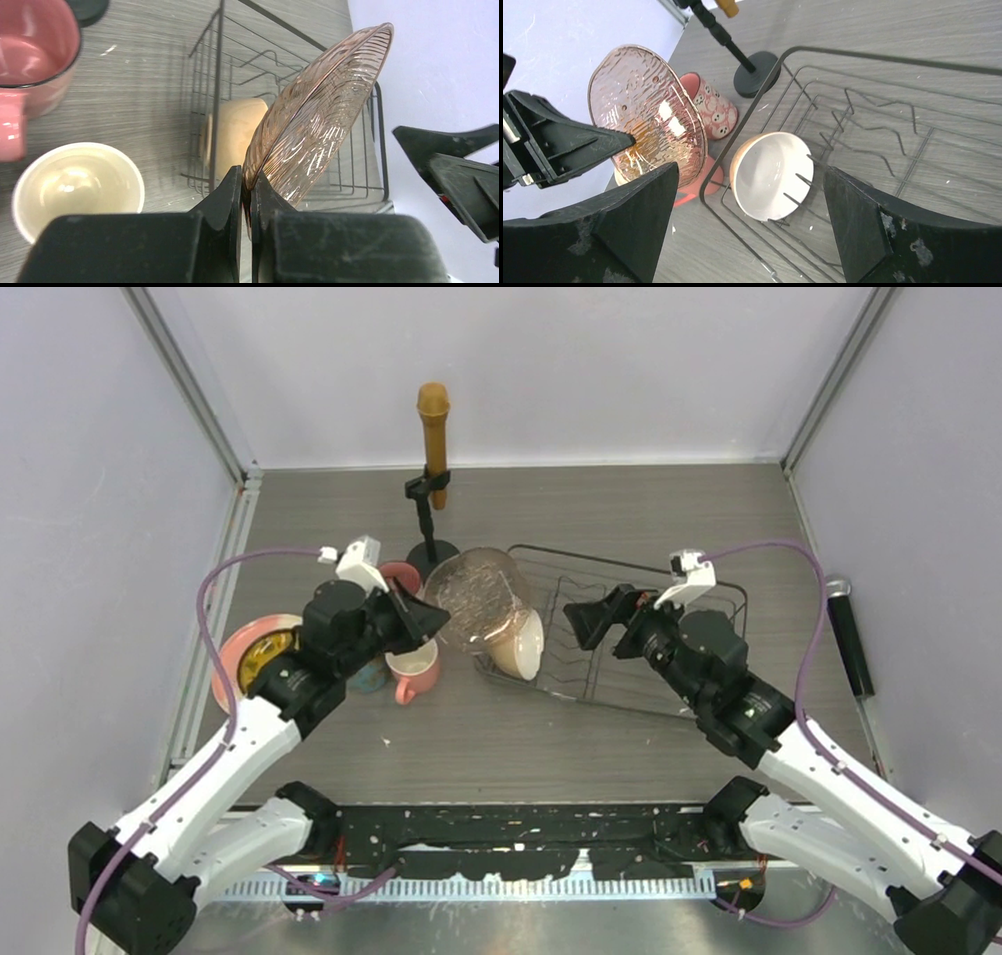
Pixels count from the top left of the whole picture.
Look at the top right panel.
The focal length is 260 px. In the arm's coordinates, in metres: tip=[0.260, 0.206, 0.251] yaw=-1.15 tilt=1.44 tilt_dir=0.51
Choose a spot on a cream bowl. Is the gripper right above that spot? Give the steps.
Cream bowl: pixel (771, 174)
Where the gripper would land: (853, 236)
Gap right in the picture ≈ -0.086 m
Gap up in the picture ≈ 0.086 m
Picture right, in the arm's axes = (cos(yaw), sin(yaw)) = (cos(-1.15), sin(-1.15)) = (0.408, -0.913)
Picture up, in the arm's axes = (-sin(yaw), cos(yaw)) = (0.913, 0.408)
Move = gap right × picture right + gap up × picture up = -0.086 × (0.408, -0.913) + 0.086 × (0.913, 0.408) = (0.043, 0.114) m
New position = tip + move = (0.260, 0.206) + (0.043, 0.114) = (0.303, 0.320) m
Distance to move = √(0.043² + 0.114²) = 0.122 m
Lined up (within 0.02 m)? 0.122 ≥ 0.02, so no
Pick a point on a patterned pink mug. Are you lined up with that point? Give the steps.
Patterned pink mug: pixel (712, 106)
Where the gripper would land: (853, 236)
Gap right in the picture ≈ -0.182 m
Gap up in the picture ≈ 0.226 m
Picture right, in the arm's axes = (cos(yaw), sin(yaw)) = (cos(-1.15), sin(-1.15)) = (0.408, -0.913)
Picture up, in the arm's axes = (-sin(yaw), cos(yaw)) = (0.913, 0.408)
Move = gap right × picture right + gap up × picture up = -0.182 × (0.408, -0.913) + 0.226 × (0.913, 0.408) = (0.132, 0.258) m
New position = tip + move = (0.260, 0.206) + (0.132, 0.258) = (0.392, 0.464) m
Distance to move = √(0.132² + 0.258²) = 0.290 m
Lined up (within 0.02 m)? 0.290 ≥ 0.02, so no
